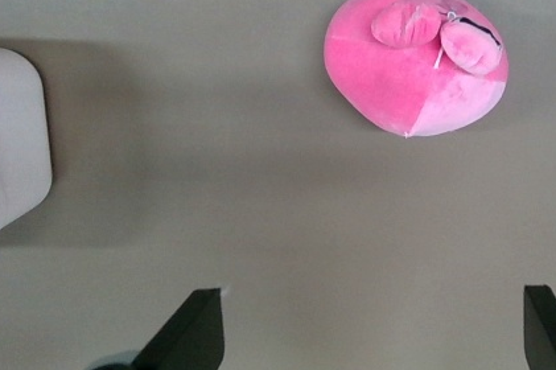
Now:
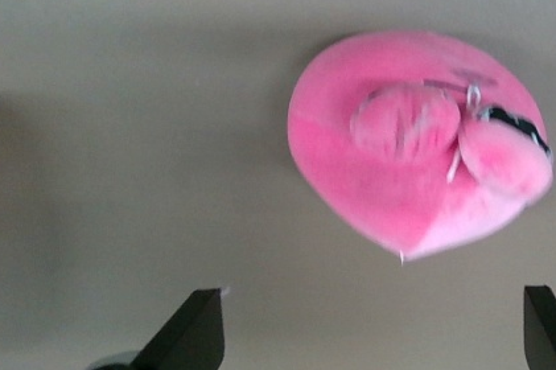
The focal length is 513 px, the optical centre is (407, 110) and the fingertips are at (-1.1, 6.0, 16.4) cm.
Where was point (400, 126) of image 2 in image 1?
[403, 21]
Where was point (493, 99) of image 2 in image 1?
[463, 15]
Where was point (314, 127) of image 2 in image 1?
[345, 43]
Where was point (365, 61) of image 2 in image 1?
out of view
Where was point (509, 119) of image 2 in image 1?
[473, 23]
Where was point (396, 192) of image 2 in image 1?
[401, 78]
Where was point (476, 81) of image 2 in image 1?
[453, 9]
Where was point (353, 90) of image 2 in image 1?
[371, 15]
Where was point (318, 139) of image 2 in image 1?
[348, 51]
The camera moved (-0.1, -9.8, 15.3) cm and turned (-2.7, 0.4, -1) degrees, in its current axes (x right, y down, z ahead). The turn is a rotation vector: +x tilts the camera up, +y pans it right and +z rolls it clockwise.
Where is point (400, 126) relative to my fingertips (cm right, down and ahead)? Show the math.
Match in image 1: (403, 21)
Lens distortion: small
Corrected for the turn = (403, 21) rotated by (2.7, -0.4, 1) degrees = (401, -4)
Parallax in y = -4 - 126 = -130 px
Pixels from centre = -4 - 110 = -114 px
Depth = (focal length * move down - pixels from centre * move ahead) / parallax = (513 * (-9.8) - (-114) * 15.3) / (-130) = (-5027.4 - (-1744.2)) / (-130) = -3283.2 / (-130) = 25.3 cm
Right of the camera = (x - centre x) * depth / focal length = (400 - 407) * 25.3 / 513 = -0.3 cm
Down from the camera = (y - centre y) * depth / focal length = (126 - 110) * 25.3 / 513 = 0.8 cm
Offset = (right, down, depth) - fingertips = (-0.3, 0.8, 25.3) - (-1.1, 6.0, 16.4) = (0.8, -5.2, 8.9) cm
Between the fingers? no
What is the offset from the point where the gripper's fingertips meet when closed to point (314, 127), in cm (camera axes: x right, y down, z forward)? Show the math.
Match in image 1: (345, 43)
Lens distortion: small
Corrected for the turn = (345, 43) rotated by (2.7, -0.4, 1) degrees = (342, 17)
Parallax in y = 17 - 127 = -110 px
Pixels from centre = 17 - 110 = -93 px
Depth = (focal length * move down - pixels from centre * move ahead) / parallax = (513 * (-9.8) - (-93) * 15.3) / (-110) = (-5027.4 - (-1422.9)) / (-110) = -3604.5 / (-110) = 32.8 cm
Right of the camera = (x - centre x) * depth / focal length = (314 - 407) * 32.8 / 513 = -5.9 cm
Down from the camera = (y - centre y) * depth / focal length = (127 - 110) * 32.8 / 513 = 1.1 cm
Offset = (right, down, depth) - fingertips = (-5.9, 1.1, 32.8) - (-1.1, 6.0, 16.4) = (-4.8, -4.9, 16.4) cm
Between the fingers? no
